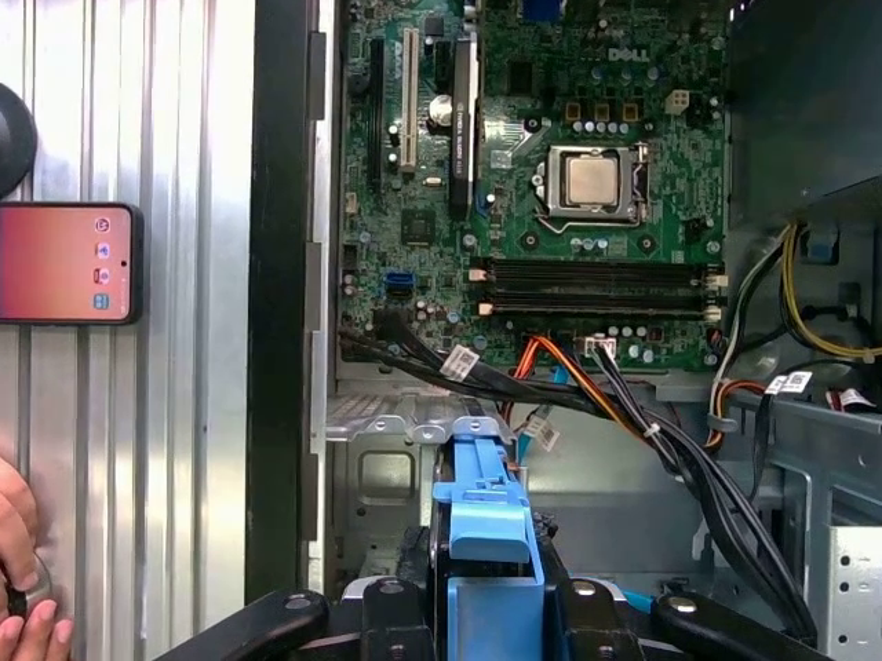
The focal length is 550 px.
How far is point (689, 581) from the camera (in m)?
0.367
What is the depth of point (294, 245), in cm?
18.9
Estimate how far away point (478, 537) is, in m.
0.115
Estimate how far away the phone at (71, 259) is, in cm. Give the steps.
True size: about 7.8 cm
Endpoints: (71, 203), (71, 324)
Apparent size = 324 - 203 = 121 px
Distance = focal length * true size / apparent size = 550 * 7.8 / 121 = 35.5 cm
